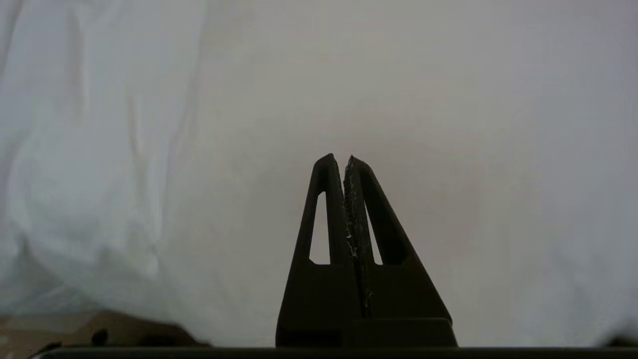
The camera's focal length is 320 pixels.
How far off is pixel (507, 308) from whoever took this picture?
27.4 centimeters
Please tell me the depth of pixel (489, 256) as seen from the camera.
26.5 centimeters
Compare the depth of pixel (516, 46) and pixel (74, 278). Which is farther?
Pixel (74, 278)
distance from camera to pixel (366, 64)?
26.2 centimeters
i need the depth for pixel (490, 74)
26.3 centimeters
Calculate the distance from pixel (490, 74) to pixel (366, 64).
10.3 centimeters
